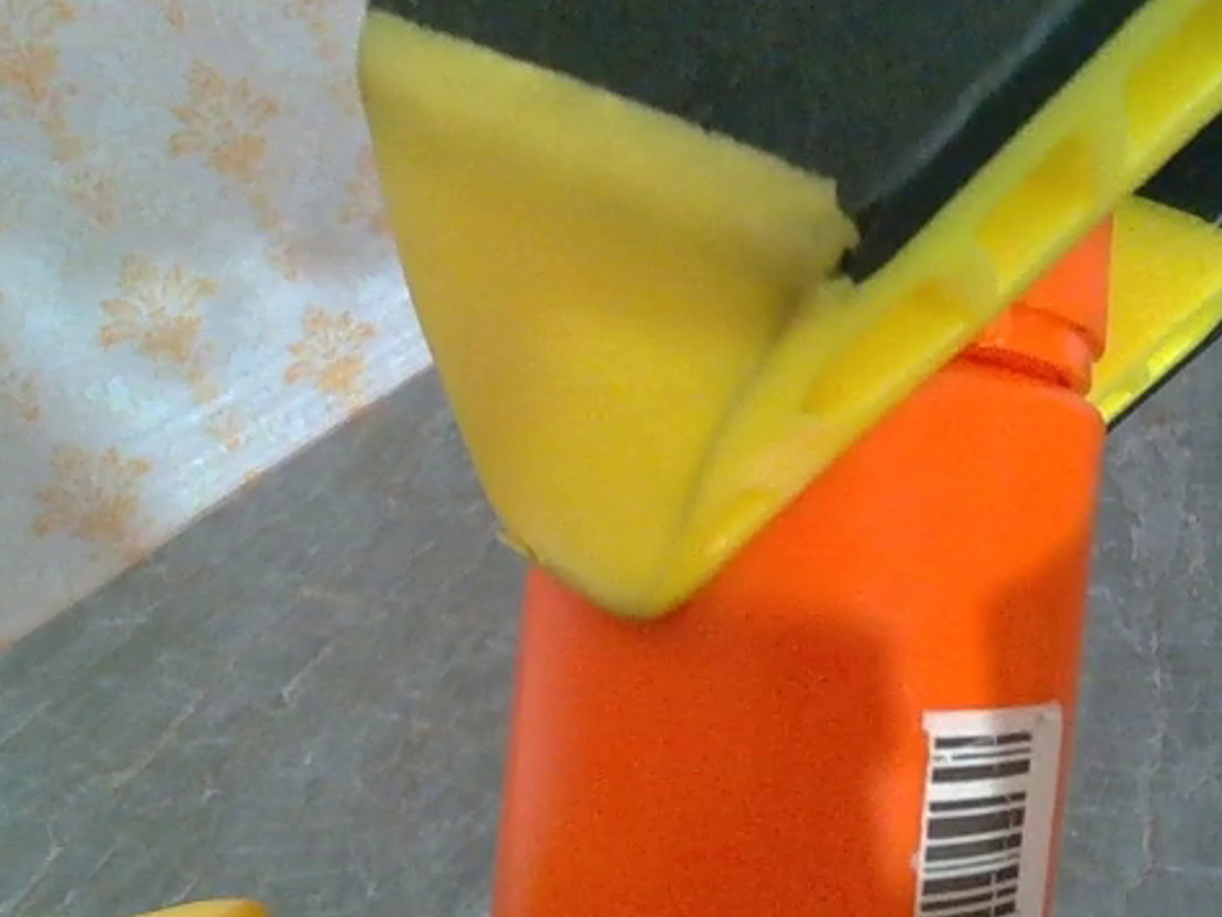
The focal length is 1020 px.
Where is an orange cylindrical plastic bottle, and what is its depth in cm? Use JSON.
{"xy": [783, 801], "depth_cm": 7.5}
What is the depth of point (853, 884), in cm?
7.5
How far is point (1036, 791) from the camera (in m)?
0.08
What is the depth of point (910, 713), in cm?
7.5
